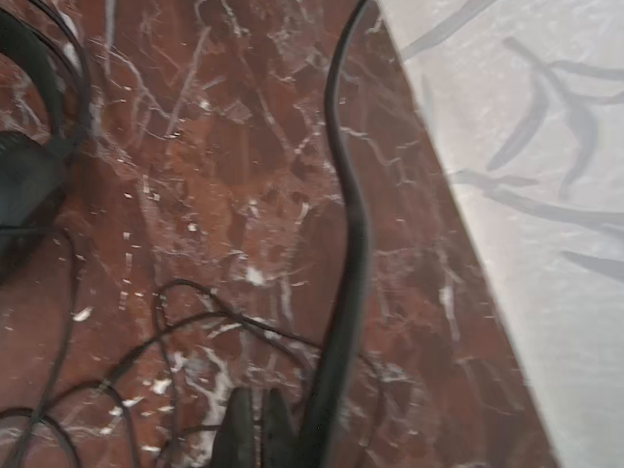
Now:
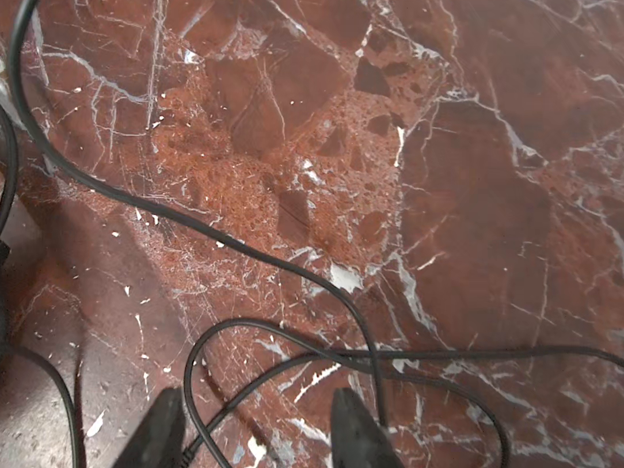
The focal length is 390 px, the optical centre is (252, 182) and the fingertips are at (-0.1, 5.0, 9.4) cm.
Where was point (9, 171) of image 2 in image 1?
[81, 125]
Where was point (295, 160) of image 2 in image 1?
[246, 197]
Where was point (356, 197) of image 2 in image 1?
[273, 232]
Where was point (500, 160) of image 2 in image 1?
[346, 243]
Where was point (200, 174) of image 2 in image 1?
[191, 180]
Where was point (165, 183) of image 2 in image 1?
[168, 177]
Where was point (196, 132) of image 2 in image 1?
[195, 153]
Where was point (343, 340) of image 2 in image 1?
[245, 311]
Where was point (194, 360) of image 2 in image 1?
[158, 295]
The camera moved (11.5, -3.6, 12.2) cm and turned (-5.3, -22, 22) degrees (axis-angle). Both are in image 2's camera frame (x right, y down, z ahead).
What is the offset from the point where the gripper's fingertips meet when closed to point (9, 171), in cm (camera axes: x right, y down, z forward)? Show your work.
In image 1: (81, 125)
Lens distortion: small
With the camera's turn undone = (81, 125) rotated by (5.3, 22, -22) degrees = (222, 131)
Shift in x = 222 - 9 = 213 px
Pixels from centre = 222 - 252 = -30 px
Depth = (focal length * move right - pixels from centre * move ahead) / shift = (390 * 11.5 - (-30) * 12.2) / 213 = (4485 - (-366)) / 213 = 4851 / 213 = 22.8 cm
Right of the camera = (x - centre x) * depth / focal length = (9 - 252) * 22.8 / 390 = -14.2 cm
Down from the camera = (y - centre y) * depth / focal length = (171 - 182) * 22.8 / 390 = -0.6 cm
From the fingertips = (right, down, depth) - fingertips = (-14.2, -0.6, 22.8) - (-0.1, 5.0, 9.4) = (-14.1, -5.6, 13.4) cm
If I closed now, would that point be between the fingertips? no
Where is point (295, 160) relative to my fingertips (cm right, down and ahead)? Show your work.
In image 1: (246, 197)
Lens distortion: small
With the camera's turn undone = (246, 197) rotated by (5.3, 22, -22) degrees = (398, 132)
Shift in x = 398 - 295 = 103 px
Pixels from centre = 398 - 252 = 146 px
Depth = (focal length * move right - pixels from centre * move ahead) / shift = (390 * 11.5 - 146 * 12.2) / 103 = (4485 - 1781.2) / 103 = 2703.8 / 103 = 26.3 cm
Right of the camera = (x - centre x) * depth / focal length = (295 - 252) * 26.3 / 390 = 2.9 cm
Down from the camera = (y - centre y) * depth / focal length = (160 - 182) * 26.3 / 390 = -1.5 cm
From the fingertips = (right, down, depth) - fingertips = (2.9, -1.5, 26.3) - (-0.1, 5.0, 9.4) = (3.0, -6.5, 16.9) cm
If I closed now, would that point be between the fingertips? no
